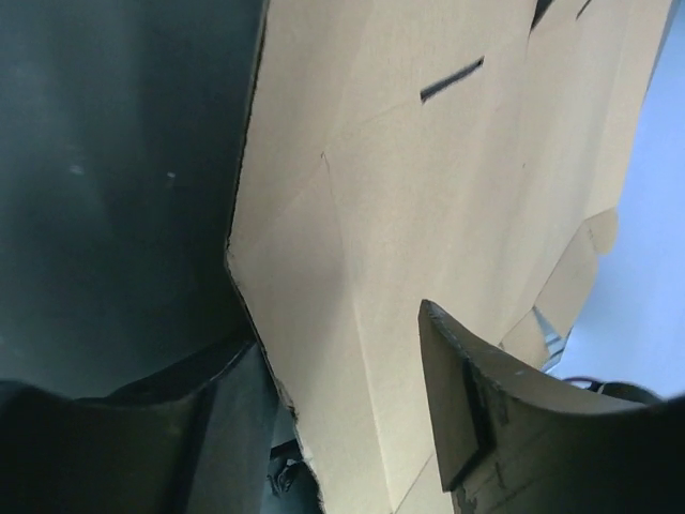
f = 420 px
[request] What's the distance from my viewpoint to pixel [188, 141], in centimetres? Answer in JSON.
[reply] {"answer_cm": 10.5}
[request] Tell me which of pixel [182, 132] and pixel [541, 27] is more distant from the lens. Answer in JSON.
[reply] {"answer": "pixel [541, 27]"}
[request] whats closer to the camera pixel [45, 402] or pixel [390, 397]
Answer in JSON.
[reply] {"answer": "pixel [45, 402]"}
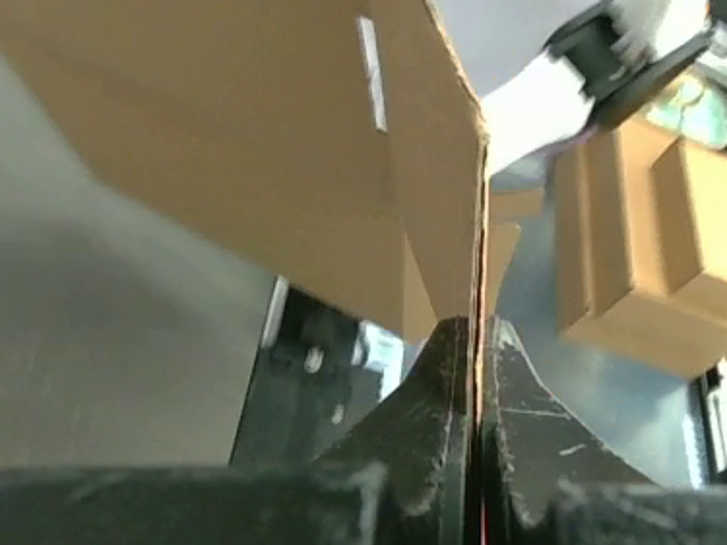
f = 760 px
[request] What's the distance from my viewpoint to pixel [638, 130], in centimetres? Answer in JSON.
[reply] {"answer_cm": 83.2}
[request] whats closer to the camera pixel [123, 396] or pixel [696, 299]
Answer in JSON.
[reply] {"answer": "pixel [123, 396]"}
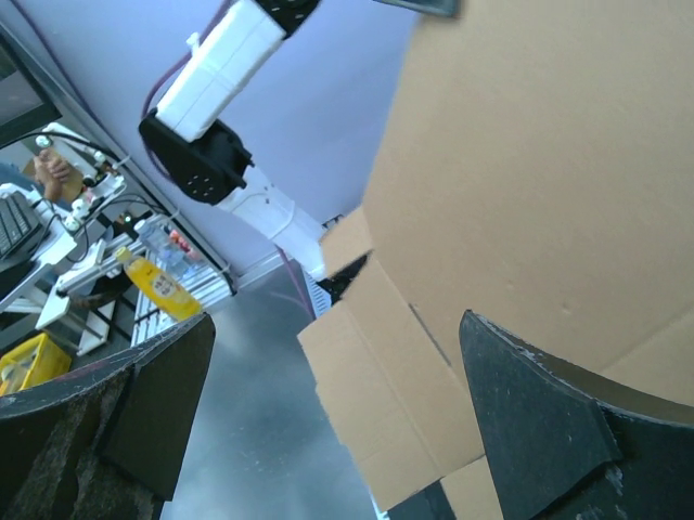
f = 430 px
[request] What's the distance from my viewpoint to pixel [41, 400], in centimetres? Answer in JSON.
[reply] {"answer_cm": 7.5}
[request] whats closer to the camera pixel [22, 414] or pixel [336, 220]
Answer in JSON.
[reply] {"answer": "pixel [22, 414]"}
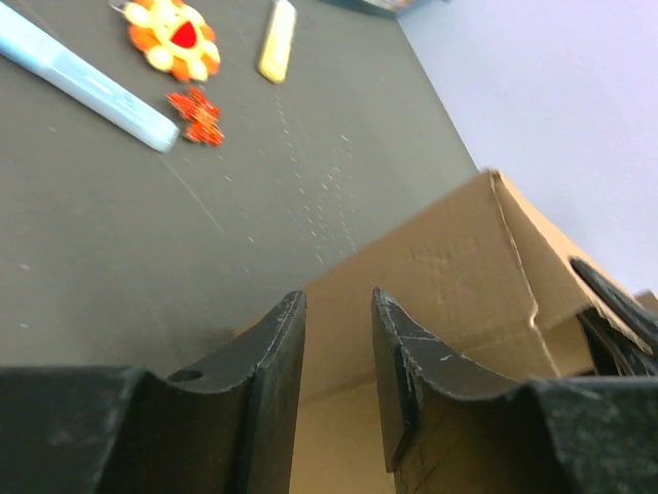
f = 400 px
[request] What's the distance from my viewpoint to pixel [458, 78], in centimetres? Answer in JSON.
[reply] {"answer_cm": 69.2}
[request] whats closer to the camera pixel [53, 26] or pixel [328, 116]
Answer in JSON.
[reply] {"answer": "pixel [53, 26]"}
